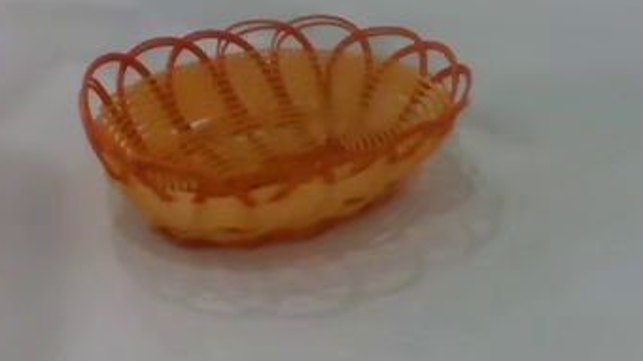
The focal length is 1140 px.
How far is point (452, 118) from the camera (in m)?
0.456
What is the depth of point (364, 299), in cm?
40.9
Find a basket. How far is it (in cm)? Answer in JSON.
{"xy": [260, 131], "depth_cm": 50.5}
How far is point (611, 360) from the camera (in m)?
0.388
